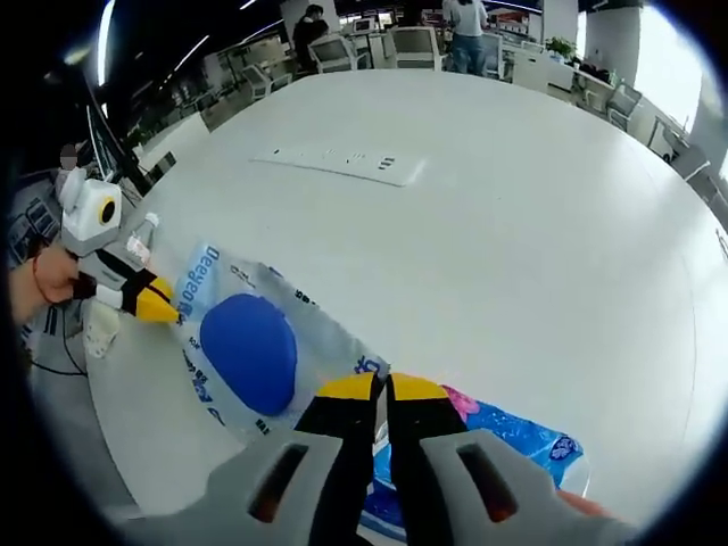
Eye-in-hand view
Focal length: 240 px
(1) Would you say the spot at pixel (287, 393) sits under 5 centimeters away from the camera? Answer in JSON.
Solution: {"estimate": false}
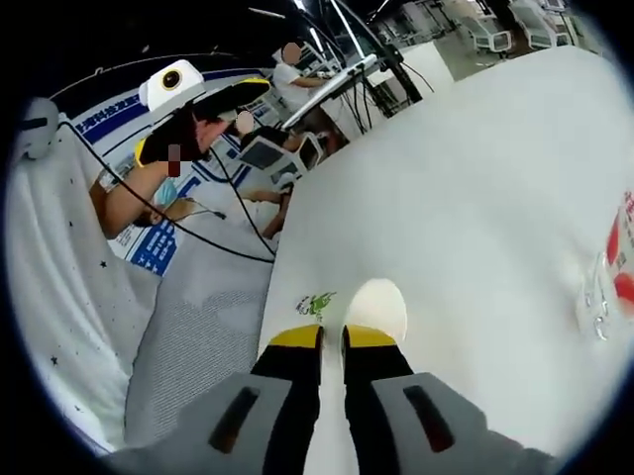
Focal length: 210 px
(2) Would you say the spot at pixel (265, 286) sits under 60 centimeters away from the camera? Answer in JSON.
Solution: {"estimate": true}
